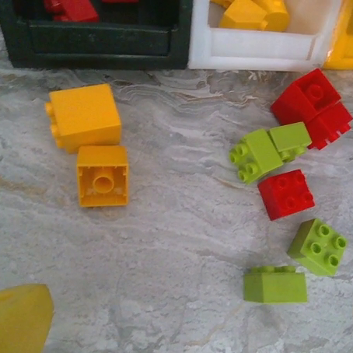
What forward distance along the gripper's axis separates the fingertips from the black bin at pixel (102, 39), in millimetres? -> 159mm
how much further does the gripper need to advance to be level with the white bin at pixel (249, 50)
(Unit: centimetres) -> 19.3cm
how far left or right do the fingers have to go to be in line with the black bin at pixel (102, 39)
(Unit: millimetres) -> left by 69mm
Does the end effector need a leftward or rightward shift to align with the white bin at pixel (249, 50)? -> right
